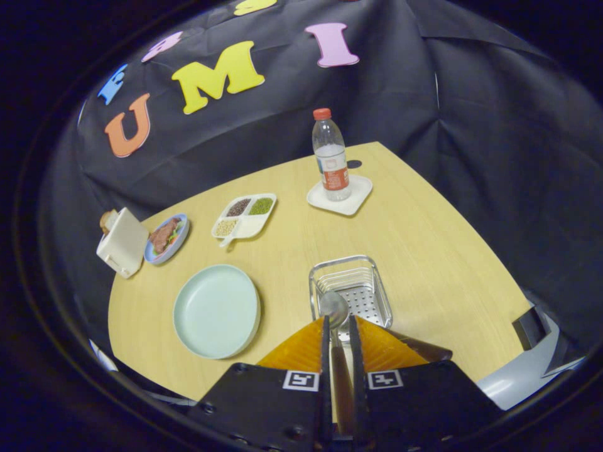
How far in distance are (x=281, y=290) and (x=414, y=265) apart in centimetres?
22.3

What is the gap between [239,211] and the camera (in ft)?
1.73

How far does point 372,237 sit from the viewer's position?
1.144 feet

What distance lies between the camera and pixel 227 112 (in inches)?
25.62

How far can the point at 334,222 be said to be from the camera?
41.2 centimetres

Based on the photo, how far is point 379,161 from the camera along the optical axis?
0.55 metres

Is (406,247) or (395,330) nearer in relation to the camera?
(395,330)

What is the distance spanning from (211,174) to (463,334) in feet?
3.29

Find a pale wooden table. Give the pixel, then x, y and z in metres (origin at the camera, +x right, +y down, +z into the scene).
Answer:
(438, 251), at (0.223, 0.048, 0.275)

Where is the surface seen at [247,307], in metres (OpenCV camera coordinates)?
(-0.097, 0.153, 0.304)

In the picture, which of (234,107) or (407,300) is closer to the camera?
(407,300)

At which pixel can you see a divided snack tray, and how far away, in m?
(245,215), 0.502 m

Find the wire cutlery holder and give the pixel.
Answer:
[350, 292]

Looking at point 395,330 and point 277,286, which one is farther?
point 277,286

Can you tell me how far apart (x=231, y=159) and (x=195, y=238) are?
45.7 centimetres

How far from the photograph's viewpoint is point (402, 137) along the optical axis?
763 millimetres

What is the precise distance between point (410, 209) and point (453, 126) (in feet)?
2.08

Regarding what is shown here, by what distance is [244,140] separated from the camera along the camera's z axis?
753mm

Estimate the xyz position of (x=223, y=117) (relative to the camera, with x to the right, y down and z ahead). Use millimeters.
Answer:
(-348, -499, 662)

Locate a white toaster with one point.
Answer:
(122,242)

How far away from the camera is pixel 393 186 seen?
439 mm

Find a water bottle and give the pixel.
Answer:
(330, 157)

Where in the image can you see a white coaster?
[349, 205]
